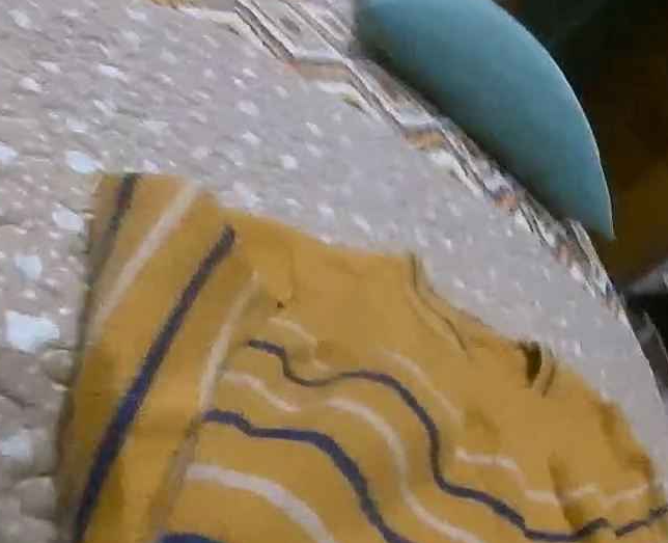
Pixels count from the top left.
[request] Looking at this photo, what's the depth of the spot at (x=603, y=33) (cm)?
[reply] 302.4 cm
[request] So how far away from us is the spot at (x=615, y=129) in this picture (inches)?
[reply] 117.8 in
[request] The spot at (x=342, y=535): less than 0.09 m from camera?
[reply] no
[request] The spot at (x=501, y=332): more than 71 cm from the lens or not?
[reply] no
